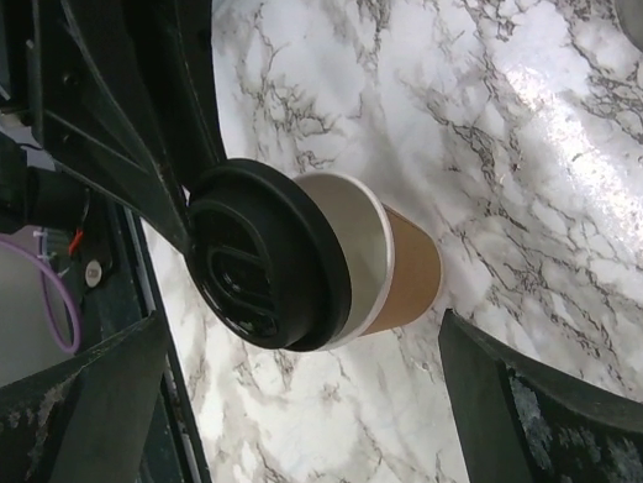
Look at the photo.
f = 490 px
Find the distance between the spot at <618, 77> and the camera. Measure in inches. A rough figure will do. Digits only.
10
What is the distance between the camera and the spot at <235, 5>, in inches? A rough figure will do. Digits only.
17
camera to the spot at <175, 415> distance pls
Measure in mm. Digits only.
422
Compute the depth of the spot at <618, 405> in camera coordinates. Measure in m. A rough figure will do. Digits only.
0.08
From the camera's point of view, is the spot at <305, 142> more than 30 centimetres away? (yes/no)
Yes.
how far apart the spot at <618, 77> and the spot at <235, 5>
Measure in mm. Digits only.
326
